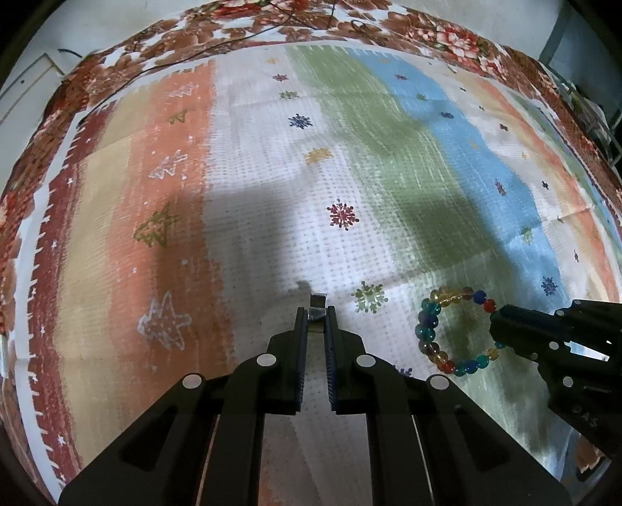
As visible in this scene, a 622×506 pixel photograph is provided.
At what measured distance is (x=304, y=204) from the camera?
16.5 cm

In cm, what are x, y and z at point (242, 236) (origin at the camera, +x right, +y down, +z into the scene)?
(-4.7, -1.3, 15.1)

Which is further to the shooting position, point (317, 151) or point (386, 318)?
point (317, 151)

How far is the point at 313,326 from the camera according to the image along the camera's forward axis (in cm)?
12.4

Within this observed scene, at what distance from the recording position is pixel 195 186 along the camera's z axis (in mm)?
165

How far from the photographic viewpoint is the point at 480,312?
0.144 metres

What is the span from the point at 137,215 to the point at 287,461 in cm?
20.6

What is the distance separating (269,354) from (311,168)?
0.476 ft

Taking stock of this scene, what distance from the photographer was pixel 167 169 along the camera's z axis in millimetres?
171

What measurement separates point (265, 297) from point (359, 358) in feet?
0.250

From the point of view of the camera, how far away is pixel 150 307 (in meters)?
0.128

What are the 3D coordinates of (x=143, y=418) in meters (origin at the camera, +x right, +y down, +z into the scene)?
(-0.050, 0.047, 0.044)

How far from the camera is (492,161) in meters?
0.213

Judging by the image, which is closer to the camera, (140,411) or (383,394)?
(383,394)

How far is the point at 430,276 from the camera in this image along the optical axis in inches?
6.03

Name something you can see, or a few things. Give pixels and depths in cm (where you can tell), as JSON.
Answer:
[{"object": "small silver ring", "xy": [317, 306]}, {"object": "floral blanket", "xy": [446, 35]}, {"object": "striped cloth", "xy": [248, 202], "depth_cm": 16.2}]

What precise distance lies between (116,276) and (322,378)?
0.533 ft

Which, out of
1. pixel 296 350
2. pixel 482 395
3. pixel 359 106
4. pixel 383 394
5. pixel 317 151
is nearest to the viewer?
pixel 383 394
